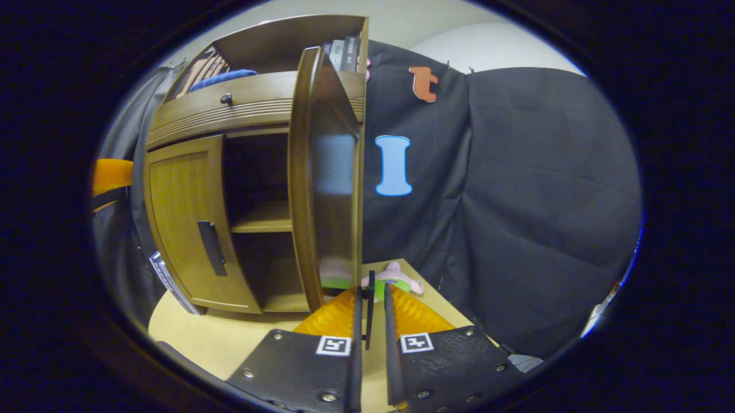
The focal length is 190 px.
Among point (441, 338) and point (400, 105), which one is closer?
point (441, 338)

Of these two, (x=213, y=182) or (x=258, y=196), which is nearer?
(x=213, y=182)

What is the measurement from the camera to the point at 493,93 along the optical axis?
1.959 feet

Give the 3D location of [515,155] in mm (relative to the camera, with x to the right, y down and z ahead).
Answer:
(674, -289, 594)

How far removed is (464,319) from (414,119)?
0.965m

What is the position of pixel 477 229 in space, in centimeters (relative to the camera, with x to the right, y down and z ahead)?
(58.7, 11.2, 85.1)

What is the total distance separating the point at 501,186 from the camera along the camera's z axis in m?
0.698

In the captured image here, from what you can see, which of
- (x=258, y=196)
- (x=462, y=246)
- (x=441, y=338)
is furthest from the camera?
(x=462, y=246)

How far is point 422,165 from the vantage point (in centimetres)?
85.1

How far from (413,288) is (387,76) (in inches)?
41.96

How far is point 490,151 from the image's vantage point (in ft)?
2.373

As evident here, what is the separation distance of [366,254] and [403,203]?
0.352m

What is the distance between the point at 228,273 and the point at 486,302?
1.176 metres

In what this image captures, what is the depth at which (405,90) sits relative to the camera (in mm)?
706

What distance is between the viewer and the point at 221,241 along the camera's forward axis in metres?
0.283

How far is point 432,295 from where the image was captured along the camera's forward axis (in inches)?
23.07

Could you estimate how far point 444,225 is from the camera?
0.989 metres

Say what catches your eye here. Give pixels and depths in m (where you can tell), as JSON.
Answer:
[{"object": "plush toy", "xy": [396, 278], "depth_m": 0.620}, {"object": "thin black door handle", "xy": [371, 306]}, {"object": "inner shelf", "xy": [264, 218], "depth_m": 0.391}]
